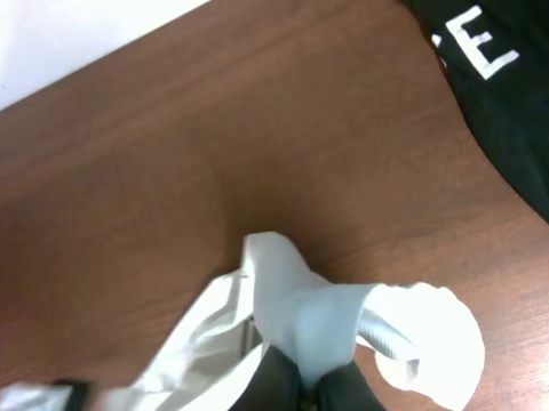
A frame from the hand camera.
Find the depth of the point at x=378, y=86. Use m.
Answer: 0.464
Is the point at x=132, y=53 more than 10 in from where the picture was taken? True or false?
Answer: true
